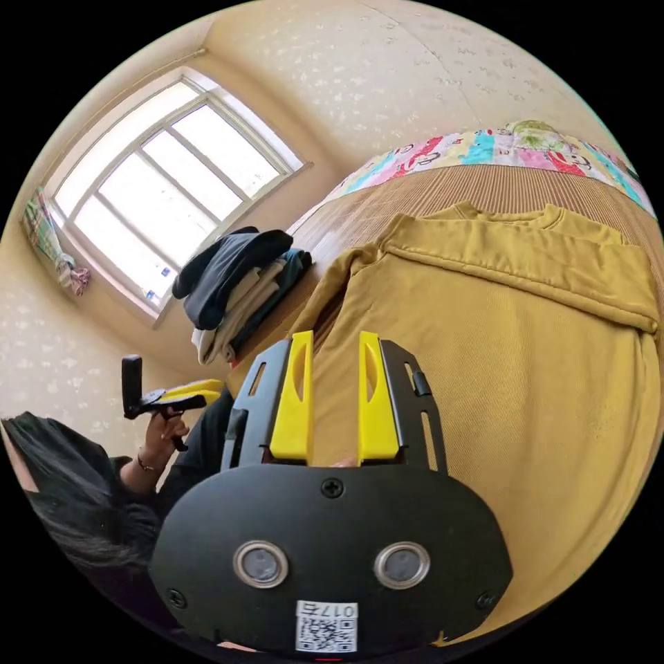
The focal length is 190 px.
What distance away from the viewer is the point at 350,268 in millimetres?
314

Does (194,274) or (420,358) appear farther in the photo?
(194,274)

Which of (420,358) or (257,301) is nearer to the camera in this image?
(420,358)

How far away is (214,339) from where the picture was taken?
0.38m

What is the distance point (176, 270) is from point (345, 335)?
1555mm

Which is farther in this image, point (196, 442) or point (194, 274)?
point (194, 274)

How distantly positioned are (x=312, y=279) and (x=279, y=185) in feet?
4.40

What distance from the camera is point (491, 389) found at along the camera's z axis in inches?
4.89

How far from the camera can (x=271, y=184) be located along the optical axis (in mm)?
1266

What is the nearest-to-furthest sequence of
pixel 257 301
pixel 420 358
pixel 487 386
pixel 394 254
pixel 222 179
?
pixel 487 386
pixel 420 358
pixel 394 254
pixel 257 301
pixel 222 179

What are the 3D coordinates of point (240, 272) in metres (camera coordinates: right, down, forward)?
(-0.184, -0.132, 0.344)

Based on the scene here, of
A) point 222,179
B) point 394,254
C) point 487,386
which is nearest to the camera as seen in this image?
point 487,386

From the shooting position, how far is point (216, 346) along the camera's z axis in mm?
381

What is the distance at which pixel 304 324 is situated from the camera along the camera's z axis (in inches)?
12.20

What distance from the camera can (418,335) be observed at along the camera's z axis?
0.19 m

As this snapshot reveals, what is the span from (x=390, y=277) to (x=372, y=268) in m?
0.05

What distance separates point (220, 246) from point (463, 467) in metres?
0.70

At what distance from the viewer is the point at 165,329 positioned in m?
1.14

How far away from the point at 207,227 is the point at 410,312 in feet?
5.41

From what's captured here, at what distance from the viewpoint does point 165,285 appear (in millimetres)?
1091

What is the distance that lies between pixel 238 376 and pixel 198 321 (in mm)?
141

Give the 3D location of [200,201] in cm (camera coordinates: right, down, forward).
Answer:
(-101.9, -105.0, 104.5)

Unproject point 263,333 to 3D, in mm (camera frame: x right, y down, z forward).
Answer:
(-153, -12, 410)
